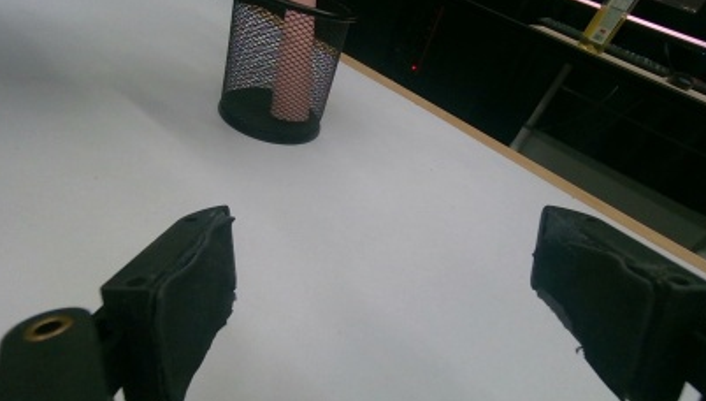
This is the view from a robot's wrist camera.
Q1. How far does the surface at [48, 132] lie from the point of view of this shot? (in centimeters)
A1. Measured from the camera, the surface at [48, 132] is 22 centimeters away.

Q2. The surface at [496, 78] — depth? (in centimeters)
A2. The distance from the camera to the surface at [496, 78] is 160 centimeters.

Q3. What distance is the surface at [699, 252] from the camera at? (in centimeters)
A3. The surface at [699, 252] appears at a camera distance of 135 centimeters.

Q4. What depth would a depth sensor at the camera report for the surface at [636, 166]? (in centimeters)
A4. The surface at [636, 166] sits 144 centimeters from the camera.

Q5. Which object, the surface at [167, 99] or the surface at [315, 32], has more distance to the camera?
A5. Ranking the surface at [167, 99] and the surface at [315, 32] by depth, the farther comes out as the surface at [167, 99].

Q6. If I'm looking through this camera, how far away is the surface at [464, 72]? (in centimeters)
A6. The camera sees the surface at [464, 72] at a depth of 168 centimeters.

